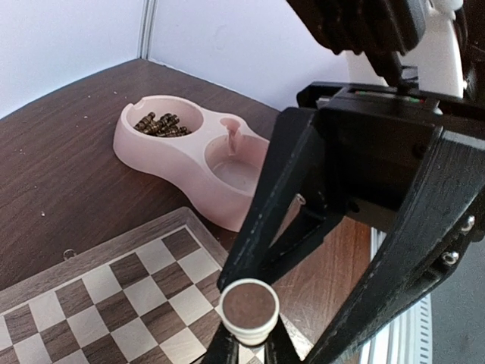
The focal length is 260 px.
(1) Is the separation between the pink double bowl @ (217, 158) and the tool tip below 140 mm? True or false?
Solution: false
